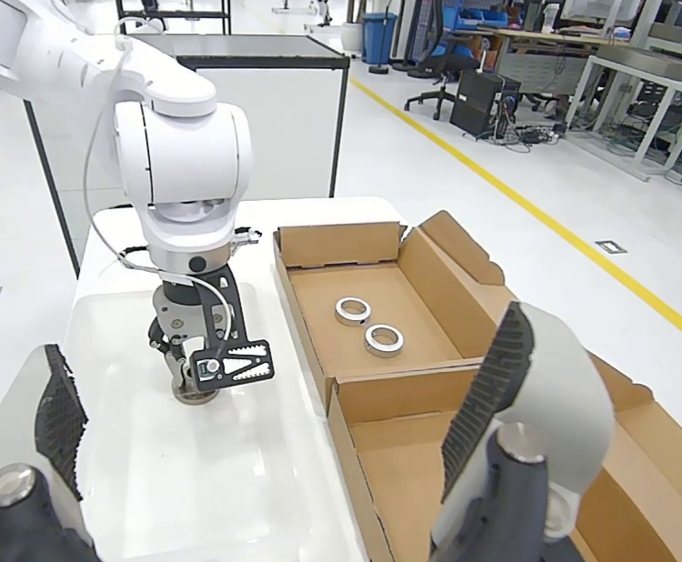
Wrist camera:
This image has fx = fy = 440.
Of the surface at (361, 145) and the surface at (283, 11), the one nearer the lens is the surface at (361, 145).
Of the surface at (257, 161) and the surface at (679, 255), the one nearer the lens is the surface at (257, 161).
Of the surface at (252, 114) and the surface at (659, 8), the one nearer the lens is the surface at (252, 114).
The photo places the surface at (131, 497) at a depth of 0.37 m.
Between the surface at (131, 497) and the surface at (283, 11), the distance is 6.27 m.
